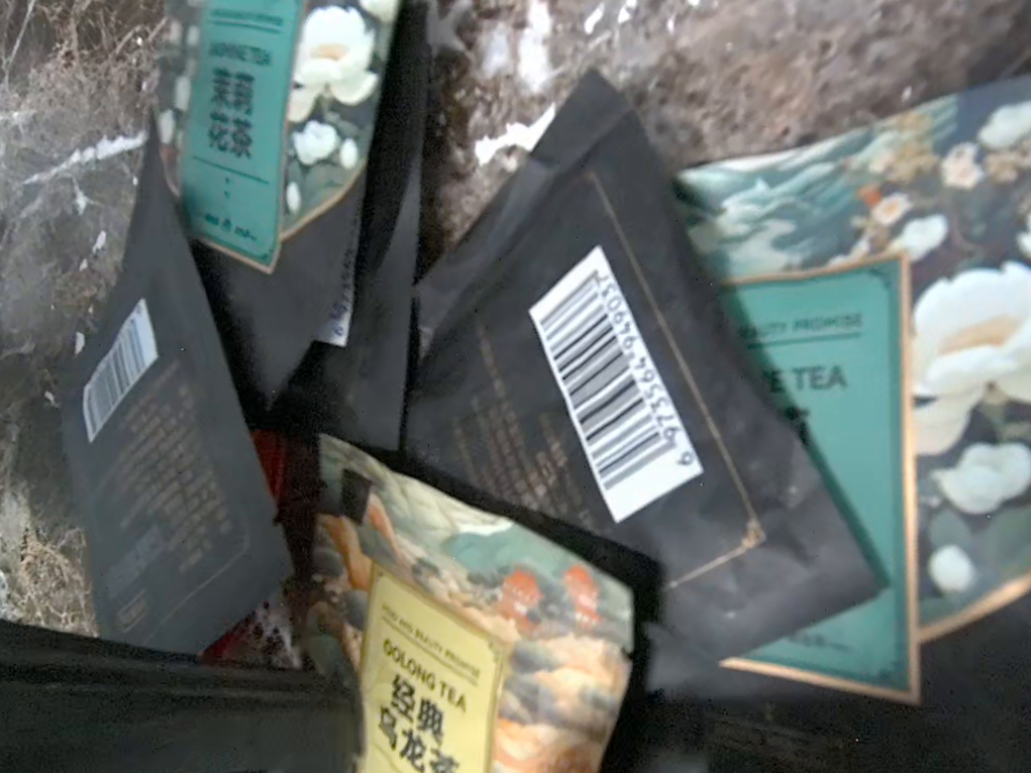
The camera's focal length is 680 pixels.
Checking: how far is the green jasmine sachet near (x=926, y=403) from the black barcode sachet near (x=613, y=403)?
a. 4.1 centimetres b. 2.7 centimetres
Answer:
a
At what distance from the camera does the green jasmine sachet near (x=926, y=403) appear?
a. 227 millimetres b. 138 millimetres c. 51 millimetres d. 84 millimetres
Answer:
d
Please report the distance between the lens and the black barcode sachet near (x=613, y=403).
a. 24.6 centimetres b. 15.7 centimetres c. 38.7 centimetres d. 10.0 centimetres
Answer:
d
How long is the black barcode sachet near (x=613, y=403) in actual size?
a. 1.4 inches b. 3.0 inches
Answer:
a
